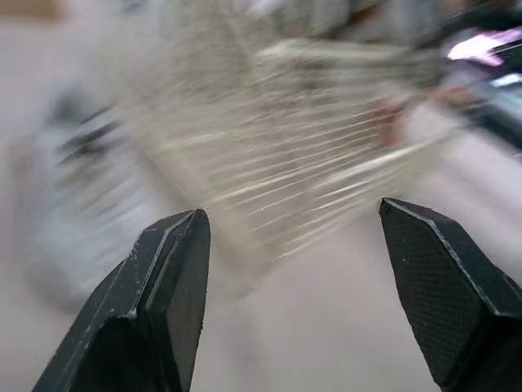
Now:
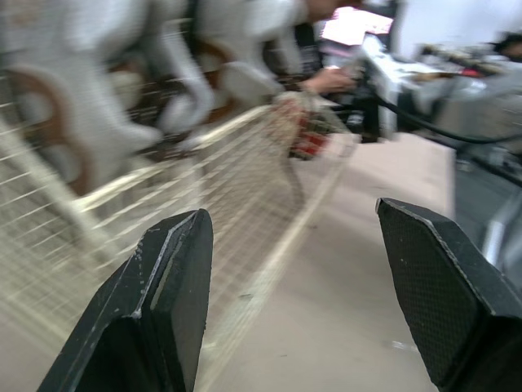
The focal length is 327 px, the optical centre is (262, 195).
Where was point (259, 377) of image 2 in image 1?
[310, 284]
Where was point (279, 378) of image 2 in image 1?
[326, 291]
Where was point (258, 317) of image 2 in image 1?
[319, 244]
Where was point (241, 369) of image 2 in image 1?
[295, 273]
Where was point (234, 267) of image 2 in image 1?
[306, 204]
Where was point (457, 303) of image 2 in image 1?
on the gripper
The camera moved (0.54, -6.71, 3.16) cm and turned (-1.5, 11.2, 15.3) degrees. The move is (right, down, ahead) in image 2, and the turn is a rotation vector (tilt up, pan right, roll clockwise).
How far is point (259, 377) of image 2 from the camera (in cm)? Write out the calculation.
Same point in image 1: (310, 284)
Lens distortion: small
Corrected for the turn = (310, 284) rotated by (1.5, -11.2, -15.3) degrees = (267, 267)
Parallax in y = 267 - 377 = -110 px
Pixels from centre = 267 - 195 = 72 px
Depth = (focal length * move down - pixels from centre * move ahead) / parallax = (327 * (-6.71) - 72 * 3.16) / (-110) = (-2194.17 - 227.52) / (-110) = -2421.69 / (-110) = 22.0 cm
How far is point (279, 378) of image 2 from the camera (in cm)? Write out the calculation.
Same point in image 1: (326, 291)
Lens distortion: small
Corrected for the turn = (326, 291) rotated by (1.5, -11.2, -15.3) degrees = (283, 268)
Parallax in y = 268 - 378 = -110 px
Pixels from centre = 268 - 195 = 73 px
Depth = (focal length * move down - pixels from centre * move ahead) / parallax = (327 * (-6.71) - 73 * 3.16) / (-110) = (-2194.17 - 230.68) / (-110) = -2424.85 / (-110) = 22.0 cm
